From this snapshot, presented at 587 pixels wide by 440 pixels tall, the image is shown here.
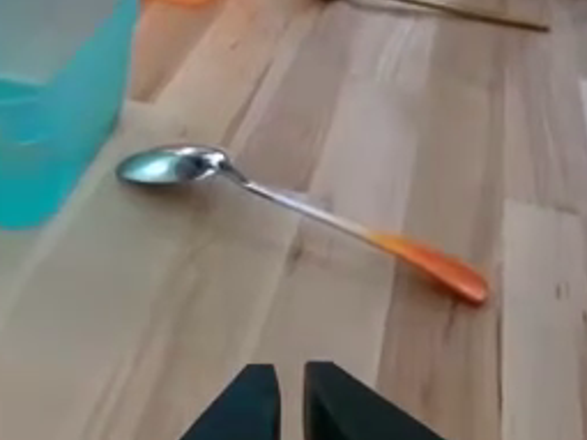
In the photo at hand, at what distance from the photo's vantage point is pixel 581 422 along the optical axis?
259mm

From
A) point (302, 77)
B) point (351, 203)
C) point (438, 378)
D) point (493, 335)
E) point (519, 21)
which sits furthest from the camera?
point (519, 21)

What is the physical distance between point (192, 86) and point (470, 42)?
18.7 centimetres

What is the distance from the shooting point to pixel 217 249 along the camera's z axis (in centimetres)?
30.3

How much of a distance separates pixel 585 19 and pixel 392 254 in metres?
0.31

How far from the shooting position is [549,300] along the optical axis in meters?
0.31

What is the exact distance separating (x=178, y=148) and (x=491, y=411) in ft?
0.56

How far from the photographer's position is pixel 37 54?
1.220ft

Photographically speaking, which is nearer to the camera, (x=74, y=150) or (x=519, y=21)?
(x=74, y=150)

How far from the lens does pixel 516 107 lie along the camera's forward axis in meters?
0.43

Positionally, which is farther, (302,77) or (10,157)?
(302,77)

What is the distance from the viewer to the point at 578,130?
41.7cm

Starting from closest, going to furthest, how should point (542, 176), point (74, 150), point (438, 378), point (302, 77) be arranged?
1. point (438, 378)
2. point (74, 150)
3. point (542, 176)
4. point (302, 77)

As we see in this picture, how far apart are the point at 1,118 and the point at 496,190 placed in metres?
0.22

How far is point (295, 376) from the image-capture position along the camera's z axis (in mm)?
257

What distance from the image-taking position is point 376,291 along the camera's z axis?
29.6 centimetres

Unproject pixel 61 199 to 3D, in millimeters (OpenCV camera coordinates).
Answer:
(-98, -9, 308)

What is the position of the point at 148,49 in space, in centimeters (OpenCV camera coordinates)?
(-8.4, -9.7, 42.8)

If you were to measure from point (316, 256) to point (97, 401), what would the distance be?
11.1cm

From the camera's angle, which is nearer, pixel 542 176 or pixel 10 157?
pixel 10 157

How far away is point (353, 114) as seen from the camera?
39.9cm

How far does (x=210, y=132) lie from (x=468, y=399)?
0.18 meters

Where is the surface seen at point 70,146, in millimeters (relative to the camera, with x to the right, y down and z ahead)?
(-93, -30, 304)
